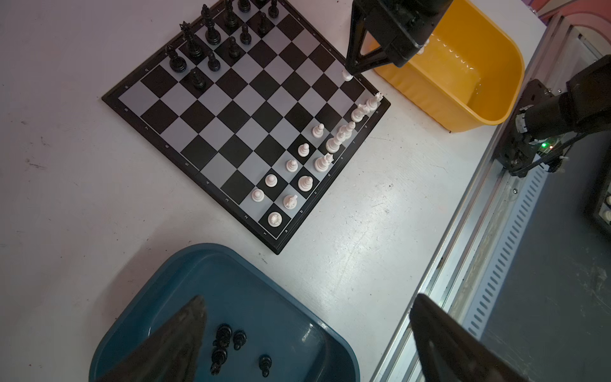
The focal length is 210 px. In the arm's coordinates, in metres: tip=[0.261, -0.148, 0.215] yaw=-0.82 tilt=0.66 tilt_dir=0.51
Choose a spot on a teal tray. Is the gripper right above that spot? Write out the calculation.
Teal tray: pixel (264, 297)
Spot straight below the gripper: (276, 254)
Offset right in the image ≈ -0.015 m
Offset up in the image ≈ -0.050 m
Image right, in the arm's axes = (cos(yaw), sin(yaw)) = (cos(-0.82), sin(-0.82)) = (0.682, -0.731)
Image up, in the arm's axes = (-sin(yaw), cos(yaw)) = (0.731, 0.682)
Move = offset right · image right + offset up · image up = -0.015 · (0.682, -0.731) + (-0.050) · (0.731, 0.682) = (-0.047, -0.023) m
Goal = tip + move = (0.261, -0.148) + (-0.047, -0.023) = (0.214, -0.171) m
Length of the move = √((-0.047)² + (-0.023)²) = 0.052 m
Lined up (within 0.02 m)? 0.052 ≥ 0.02, so no
